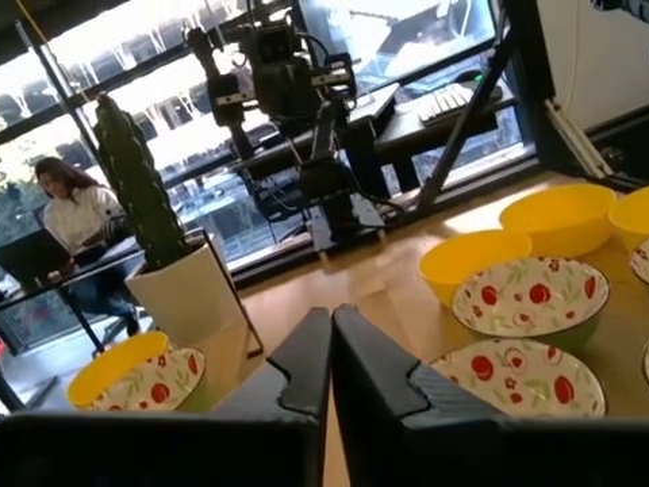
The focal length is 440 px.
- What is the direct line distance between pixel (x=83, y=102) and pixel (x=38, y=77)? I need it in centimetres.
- 33.2 centimetres
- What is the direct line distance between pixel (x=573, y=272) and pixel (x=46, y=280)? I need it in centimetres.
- 222.7 centimetres
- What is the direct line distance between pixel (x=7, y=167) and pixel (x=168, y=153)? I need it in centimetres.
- 118.4 centimetres
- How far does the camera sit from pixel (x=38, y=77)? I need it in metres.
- 2.869 metres
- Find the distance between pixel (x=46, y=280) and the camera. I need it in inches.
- 78.2 inches
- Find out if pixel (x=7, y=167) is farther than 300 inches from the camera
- no
